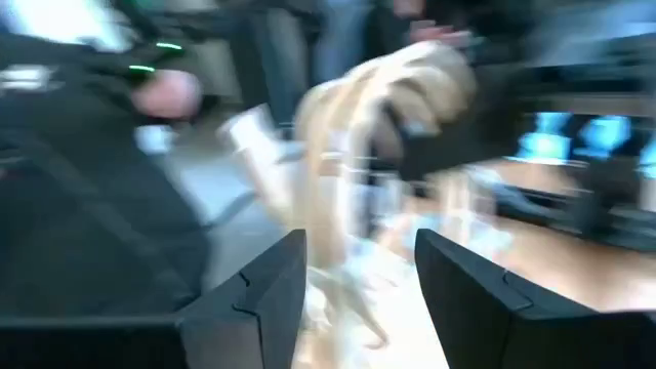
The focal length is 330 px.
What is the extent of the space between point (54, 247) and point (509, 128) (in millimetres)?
736

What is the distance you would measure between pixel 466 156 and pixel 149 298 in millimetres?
717

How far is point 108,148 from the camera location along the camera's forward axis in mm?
635

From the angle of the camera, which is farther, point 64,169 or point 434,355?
point 64,169

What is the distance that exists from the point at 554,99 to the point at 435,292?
0.486 feet

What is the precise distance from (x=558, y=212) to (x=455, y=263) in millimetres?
646

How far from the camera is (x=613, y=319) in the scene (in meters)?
0.039

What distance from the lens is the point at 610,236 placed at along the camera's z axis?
21.43 inches

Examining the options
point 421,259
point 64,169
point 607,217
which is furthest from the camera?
point 64,169

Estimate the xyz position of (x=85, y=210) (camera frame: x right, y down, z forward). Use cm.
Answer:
(-46.3, 4.7, 61.1)

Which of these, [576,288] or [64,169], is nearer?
[576,288]

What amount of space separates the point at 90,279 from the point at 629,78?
0.795 metres

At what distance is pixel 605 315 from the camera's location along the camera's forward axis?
0.133 feet

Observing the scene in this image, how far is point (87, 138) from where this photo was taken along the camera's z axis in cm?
61.5

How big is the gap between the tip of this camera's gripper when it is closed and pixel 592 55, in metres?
0.156

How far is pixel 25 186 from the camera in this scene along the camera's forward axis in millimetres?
564

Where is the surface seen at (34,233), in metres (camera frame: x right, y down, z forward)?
(-0.523, 0.083, 0.573)

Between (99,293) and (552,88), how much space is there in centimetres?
77.5

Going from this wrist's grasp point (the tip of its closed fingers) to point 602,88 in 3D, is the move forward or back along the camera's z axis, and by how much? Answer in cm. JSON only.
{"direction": "forward", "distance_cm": 5.6}

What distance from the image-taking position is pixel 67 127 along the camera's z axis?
23.56 inches

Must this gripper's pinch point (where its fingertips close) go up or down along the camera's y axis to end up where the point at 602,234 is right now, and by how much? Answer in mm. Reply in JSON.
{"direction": "down", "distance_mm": 63}

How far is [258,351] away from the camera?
0.196ft

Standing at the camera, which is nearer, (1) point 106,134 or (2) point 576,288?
(2) point 576,288

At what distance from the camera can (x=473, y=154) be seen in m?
0.196

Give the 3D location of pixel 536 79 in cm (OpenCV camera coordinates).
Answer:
(11.1, -5.8, 18.1)

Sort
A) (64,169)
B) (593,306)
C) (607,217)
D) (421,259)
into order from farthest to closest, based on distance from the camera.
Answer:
(64,169) > (607,217) > (593,306) > (421,259)

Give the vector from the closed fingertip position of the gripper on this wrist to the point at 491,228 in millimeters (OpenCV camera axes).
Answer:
(288, 62, 521)
